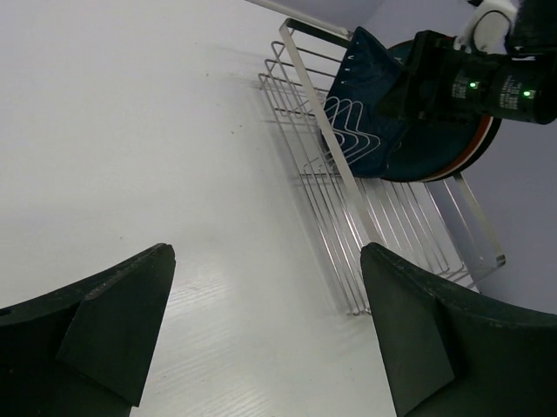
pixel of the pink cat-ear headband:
not in the image
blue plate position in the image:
<365, 95>
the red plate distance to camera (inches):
19
